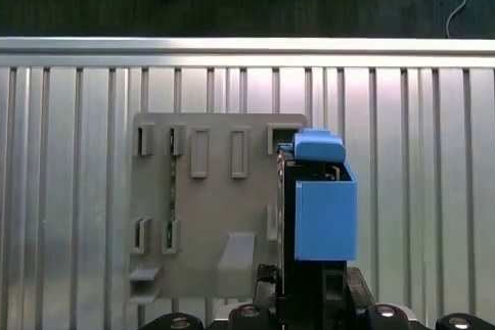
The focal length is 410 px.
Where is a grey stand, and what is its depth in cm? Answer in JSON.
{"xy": [213, 198], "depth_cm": 47.4}
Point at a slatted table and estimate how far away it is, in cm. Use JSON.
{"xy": [469, 198], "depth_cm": 49.4}
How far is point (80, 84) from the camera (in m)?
0.488
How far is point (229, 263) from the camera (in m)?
0.345
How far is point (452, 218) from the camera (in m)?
0.492
